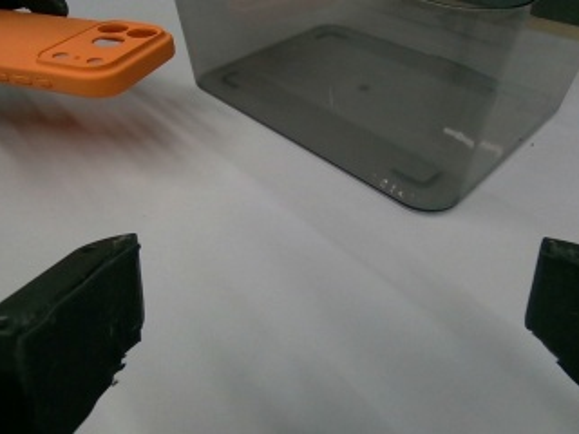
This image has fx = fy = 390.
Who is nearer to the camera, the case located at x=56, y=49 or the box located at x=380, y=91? The box.
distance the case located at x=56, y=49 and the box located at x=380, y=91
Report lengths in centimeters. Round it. About 17 cm.
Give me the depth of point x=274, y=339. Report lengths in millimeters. About 158 mm.
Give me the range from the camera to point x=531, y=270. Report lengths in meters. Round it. About 0.17 m.
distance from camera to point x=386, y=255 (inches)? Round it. About 7 in.
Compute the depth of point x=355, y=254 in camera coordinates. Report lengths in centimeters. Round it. About 19 cm.
